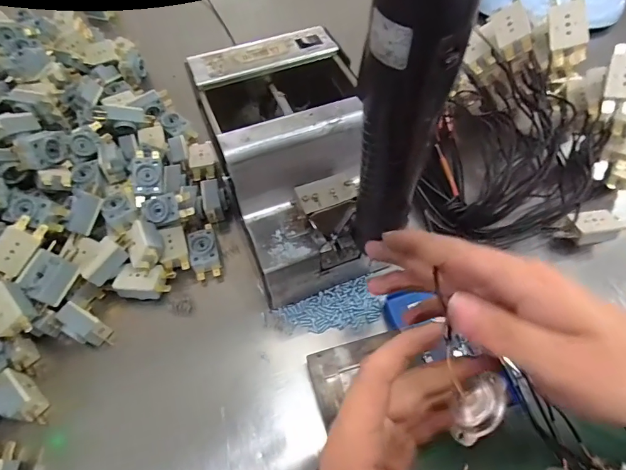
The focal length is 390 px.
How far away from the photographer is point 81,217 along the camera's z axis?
14.06 inches

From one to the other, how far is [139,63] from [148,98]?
8.3 centimetres

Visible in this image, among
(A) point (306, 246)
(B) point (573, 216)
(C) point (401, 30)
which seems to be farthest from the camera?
(B) point (573, 216)

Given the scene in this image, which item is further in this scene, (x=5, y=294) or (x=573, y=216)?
(x=573, y=216)

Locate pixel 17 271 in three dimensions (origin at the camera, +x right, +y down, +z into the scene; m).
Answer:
(-0.251, 0.031, 0.334)

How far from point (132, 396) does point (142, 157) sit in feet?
0.735

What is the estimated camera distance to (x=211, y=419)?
30.6 cm

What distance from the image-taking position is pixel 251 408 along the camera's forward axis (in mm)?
309

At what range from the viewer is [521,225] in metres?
0.370

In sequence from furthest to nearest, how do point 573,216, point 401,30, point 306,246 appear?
point 573,216 → point 306,246 → point 401,30

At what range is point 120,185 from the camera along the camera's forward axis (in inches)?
16.11

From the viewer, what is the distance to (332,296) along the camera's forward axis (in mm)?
355

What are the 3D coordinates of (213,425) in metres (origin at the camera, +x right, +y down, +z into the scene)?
(-0.077, 0.148, 0.304)

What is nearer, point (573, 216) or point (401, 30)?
point (401, 30)

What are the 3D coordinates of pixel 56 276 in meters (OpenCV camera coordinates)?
(-0.214, 0.035, 0.328)

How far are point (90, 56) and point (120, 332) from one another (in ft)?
1.182

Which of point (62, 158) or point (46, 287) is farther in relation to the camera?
point (62, 158)

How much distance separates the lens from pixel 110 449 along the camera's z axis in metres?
0.301

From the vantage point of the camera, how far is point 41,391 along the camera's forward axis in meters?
0.329

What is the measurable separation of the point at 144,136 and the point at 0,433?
301 mm

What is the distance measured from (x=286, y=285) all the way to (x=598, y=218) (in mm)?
297

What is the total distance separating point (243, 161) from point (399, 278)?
0.432 ft

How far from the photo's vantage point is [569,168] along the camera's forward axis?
1.350ft
